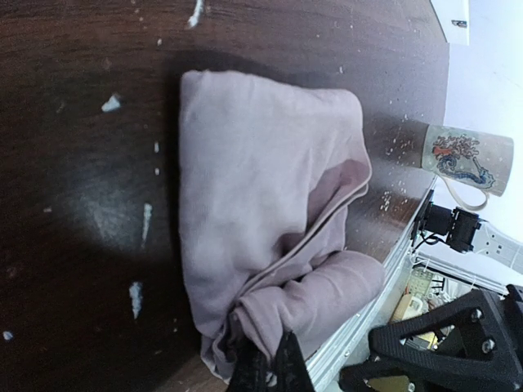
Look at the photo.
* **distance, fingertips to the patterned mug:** 38 centimeters
